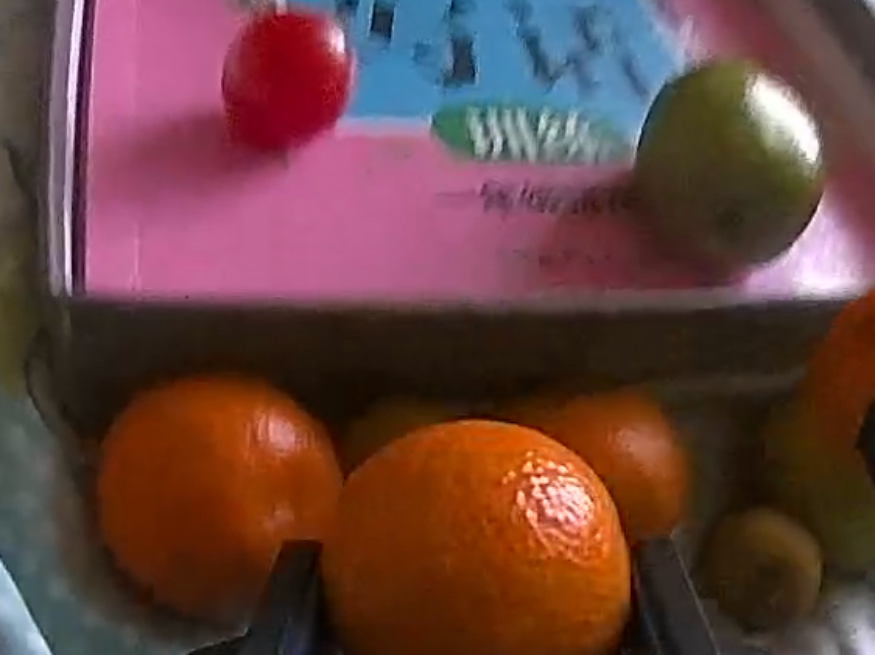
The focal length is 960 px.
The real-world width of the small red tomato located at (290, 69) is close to 3 cm.
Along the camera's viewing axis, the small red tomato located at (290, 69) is 18 cm out.
